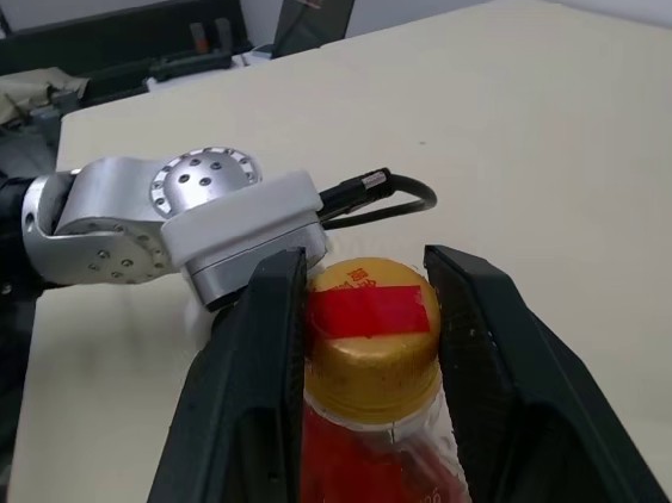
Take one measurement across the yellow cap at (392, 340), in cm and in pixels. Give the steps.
True span ~ 2.3 cm
Endpoints: (312, 340), (437, 340)
Apparent span = 437 - 312 = 125 px
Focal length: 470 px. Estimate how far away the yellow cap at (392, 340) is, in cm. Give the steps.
Depth = focal length * true span / apparent span = 470 * 2.3 / 125 = 8.6 cm
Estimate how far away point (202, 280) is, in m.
0.133
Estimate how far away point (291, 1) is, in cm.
105.5
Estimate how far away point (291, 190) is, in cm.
14.2
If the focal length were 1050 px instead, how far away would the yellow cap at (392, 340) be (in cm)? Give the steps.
Depth = focal length * true span / apparent span = 1050 * 2.3 / 125 = 19.3 cm
